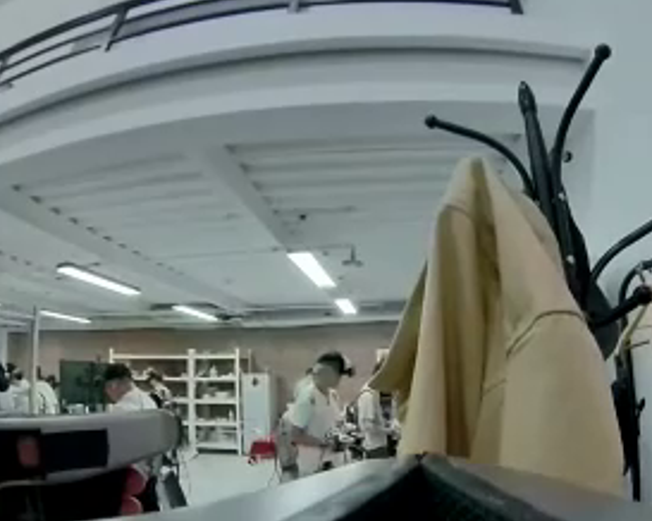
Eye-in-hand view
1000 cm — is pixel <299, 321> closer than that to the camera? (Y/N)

Y

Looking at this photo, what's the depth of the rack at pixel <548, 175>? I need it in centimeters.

About 44.7 cm

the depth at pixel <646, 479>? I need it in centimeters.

About 78.7 cm

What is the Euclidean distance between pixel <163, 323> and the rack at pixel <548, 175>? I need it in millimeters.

About 6658 mm

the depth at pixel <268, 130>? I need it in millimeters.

About 1633 mm

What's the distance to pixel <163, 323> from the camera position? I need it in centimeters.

About 621.4 cm

